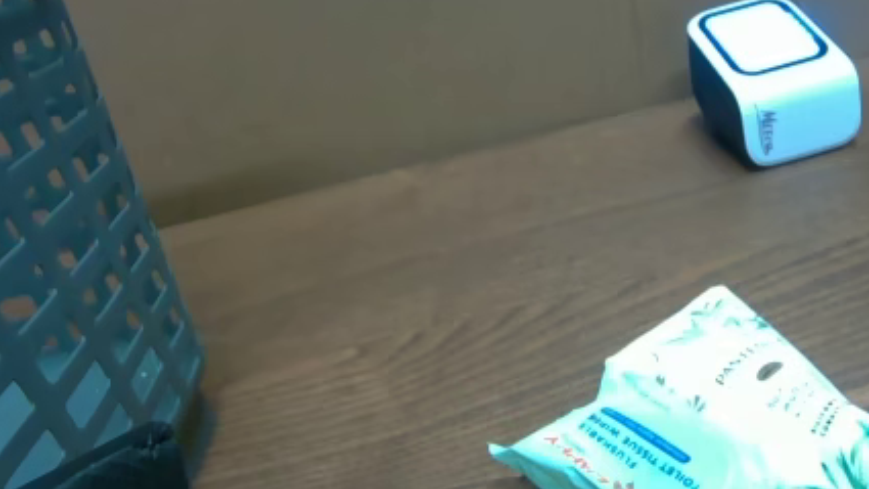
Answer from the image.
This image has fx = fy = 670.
the cream Pantene tube distance (gripper tips) (millimetres) ... 214
